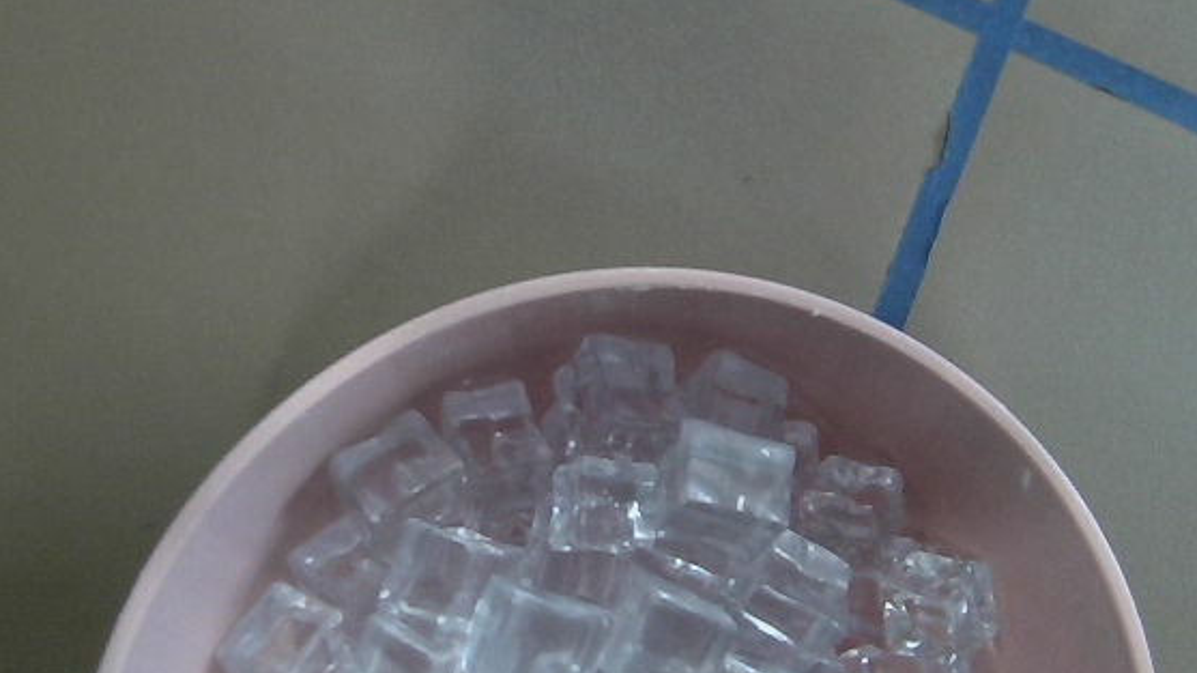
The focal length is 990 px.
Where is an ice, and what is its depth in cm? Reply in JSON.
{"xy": [534, 641], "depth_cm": 21.6}
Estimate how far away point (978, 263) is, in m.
0.288
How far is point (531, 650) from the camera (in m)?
0.216
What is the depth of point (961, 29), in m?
0.285
